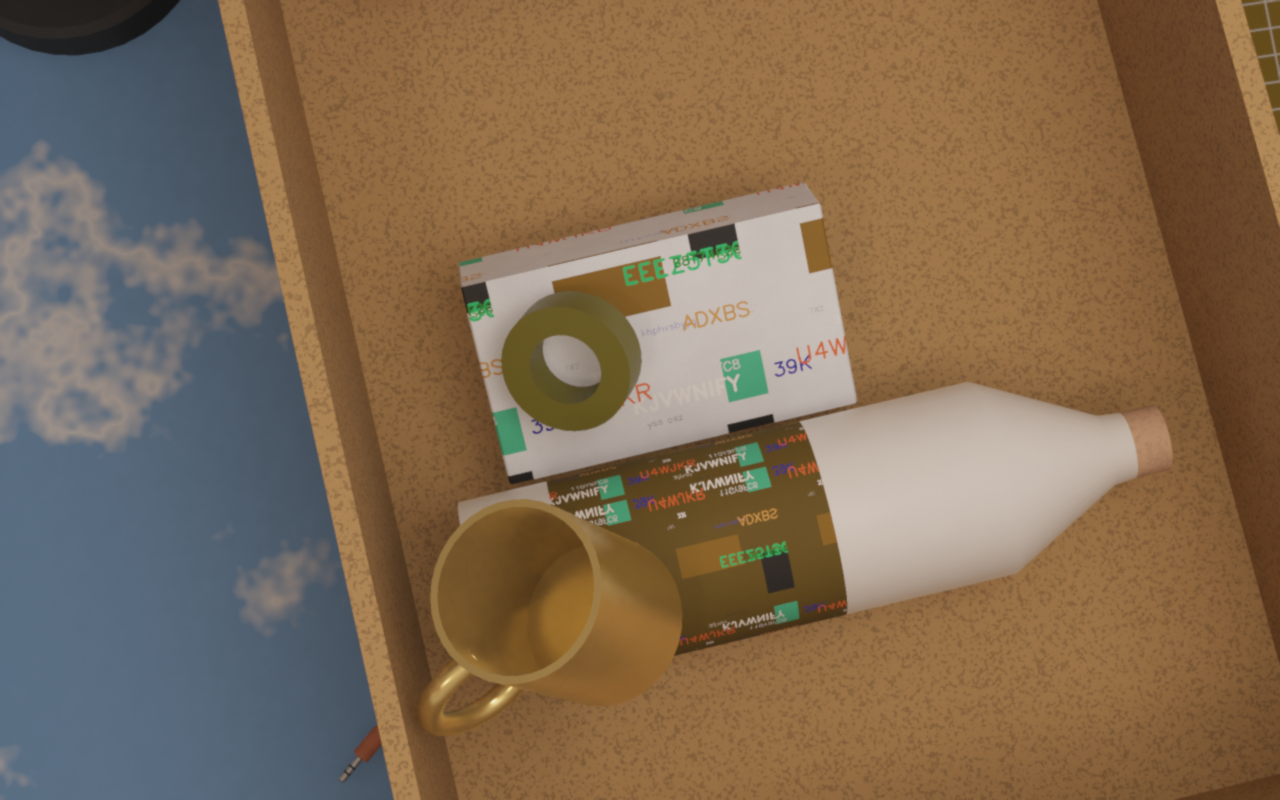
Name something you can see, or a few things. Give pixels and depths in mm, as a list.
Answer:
- bottle (859, 503): 961 mm
- mug (540, 607): 949 mm

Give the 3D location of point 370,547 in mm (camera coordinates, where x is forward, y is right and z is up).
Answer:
(901, -107, -59)

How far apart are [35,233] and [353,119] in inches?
6.28

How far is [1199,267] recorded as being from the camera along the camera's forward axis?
1.018m

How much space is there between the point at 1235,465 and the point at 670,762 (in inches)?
11.49

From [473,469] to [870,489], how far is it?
19.7 centimetres

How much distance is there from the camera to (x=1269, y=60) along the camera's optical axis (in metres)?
1.923

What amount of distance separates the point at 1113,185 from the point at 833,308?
0.538 feet

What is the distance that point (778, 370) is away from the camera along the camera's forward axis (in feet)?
3.321

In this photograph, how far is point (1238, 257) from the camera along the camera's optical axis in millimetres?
958

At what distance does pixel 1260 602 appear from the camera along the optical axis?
1.043m

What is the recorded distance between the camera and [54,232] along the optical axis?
3.509 feet

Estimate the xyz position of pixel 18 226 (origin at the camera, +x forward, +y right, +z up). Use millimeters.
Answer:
(1070, -294, 82)

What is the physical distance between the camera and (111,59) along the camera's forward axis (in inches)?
42.56

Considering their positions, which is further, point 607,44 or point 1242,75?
point 607,44

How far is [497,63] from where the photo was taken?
1.078 metres

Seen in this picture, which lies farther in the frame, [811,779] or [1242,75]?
[811,779]

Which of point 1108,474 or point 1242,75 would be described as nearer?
point 1242,75
